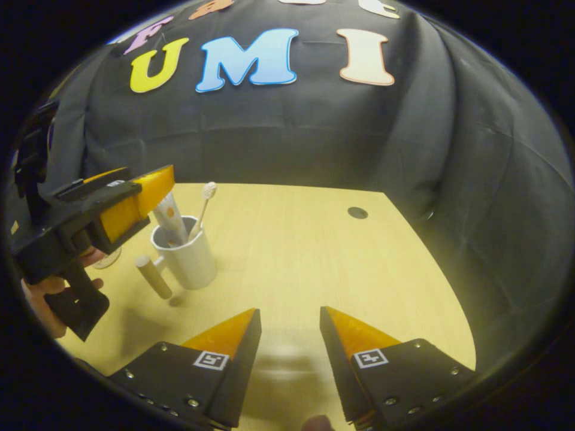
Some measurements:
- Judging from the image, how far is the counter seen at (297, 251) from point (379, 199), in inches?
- 14.4 in
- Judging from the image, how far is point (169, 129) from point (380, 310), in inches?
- 32.2 in
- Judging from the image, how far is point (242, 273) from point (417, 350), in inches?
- 10.8 in
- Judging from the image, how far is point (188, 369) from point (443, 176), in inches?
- 31.2 in
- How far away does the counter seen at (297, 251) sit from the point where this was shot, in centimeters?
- 34.5 cm
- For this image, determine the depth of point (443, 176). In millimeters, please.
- 523 mm
